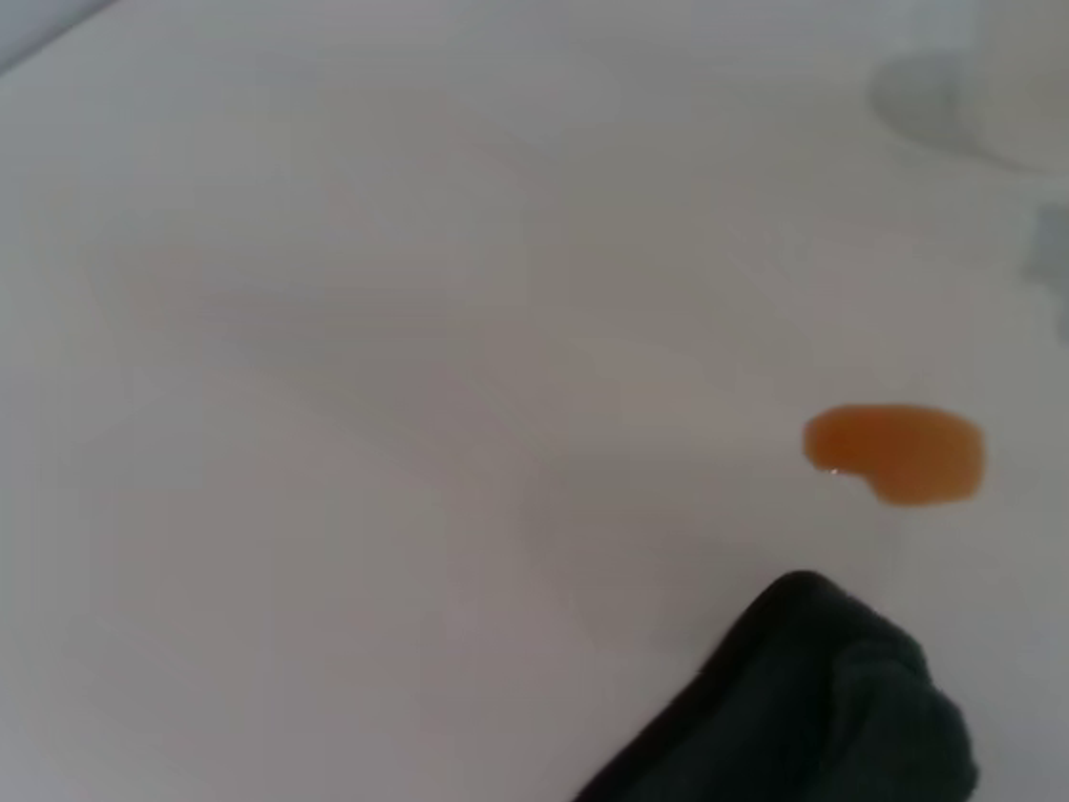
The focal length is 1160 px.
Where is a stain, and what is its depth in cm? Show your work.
Position in the image: (919, 457)
Endpoints: (808, 455), (984, 455)
Size in the image = 984 - 808 = 176 px
Physical size ~ 4.9 cm
Depth = focal length * physical size / size in the image = 1160 * 4.9 / 176 = 32.3 cm
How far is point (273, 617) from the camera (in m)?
0.28
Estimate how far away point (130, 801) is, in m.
0.25
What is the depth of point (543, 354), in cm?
34.2
